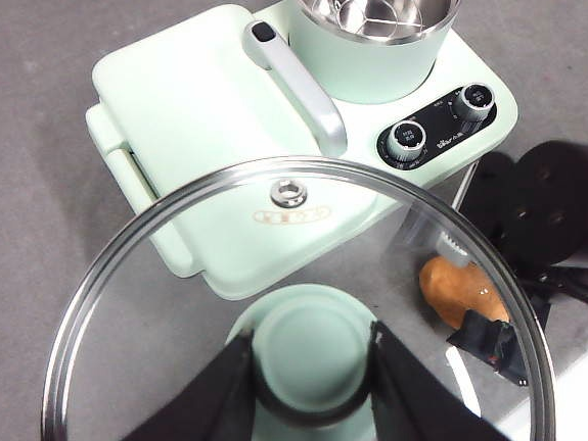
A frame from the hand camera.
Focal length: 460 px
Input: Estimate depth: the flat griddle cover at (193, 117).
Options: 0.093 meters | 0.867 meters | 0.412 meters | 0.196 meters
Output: 0.412 meters
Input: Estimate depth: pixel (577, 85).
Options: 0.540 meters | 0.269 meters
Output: 0.540 meters
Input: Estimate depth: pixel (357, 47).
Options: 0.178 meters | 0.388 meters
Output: 0.388 meters
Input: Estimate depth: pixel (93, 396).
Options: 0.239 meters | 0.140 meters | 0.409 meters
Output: 0.409 meters
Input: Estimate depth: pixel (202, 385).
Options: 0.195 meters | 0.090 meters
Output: 0.090 meters
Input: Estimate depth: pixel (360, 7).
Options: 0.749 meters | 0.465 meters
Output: 0.465 meters
